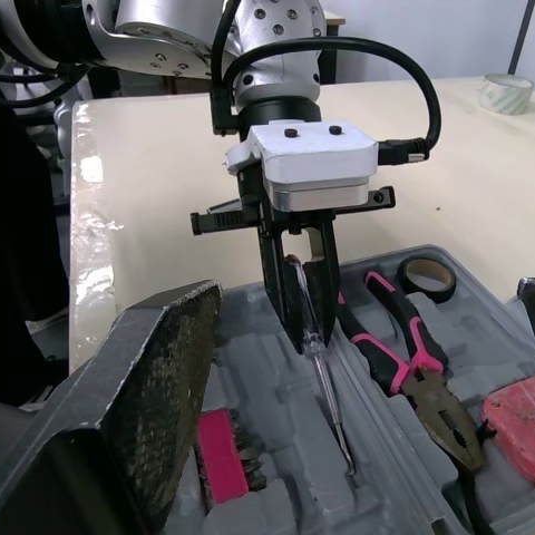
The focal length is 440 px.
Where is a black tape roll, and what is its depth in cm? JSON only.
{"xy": [421, 273], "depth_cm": 32.6}
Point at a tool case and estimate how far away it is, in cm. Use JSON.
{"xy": [404, 489], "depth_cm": 19.7}
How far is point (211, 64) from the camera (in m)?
0.228
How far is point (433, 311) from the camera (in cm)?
29.1
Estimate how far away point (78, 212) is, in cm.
40.8
